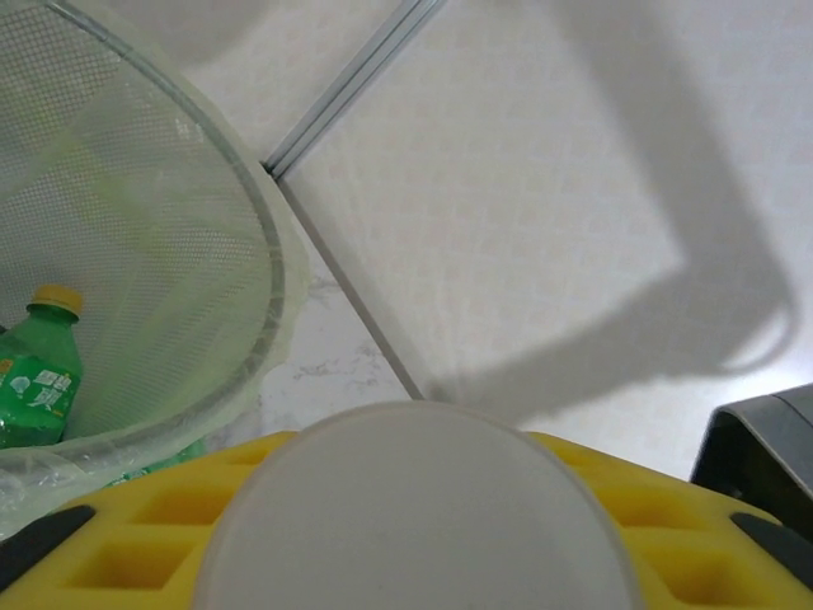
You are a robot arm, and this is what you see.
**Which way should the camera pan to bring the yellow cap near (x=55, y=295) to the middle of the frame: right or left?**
left

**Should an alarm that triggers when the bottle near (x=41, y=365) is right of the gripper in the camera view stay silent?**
yes

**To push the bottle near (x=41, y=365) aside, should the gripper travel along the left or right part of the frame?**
left

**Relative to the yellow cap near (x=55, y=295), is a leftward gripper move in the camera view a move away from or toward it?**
toward

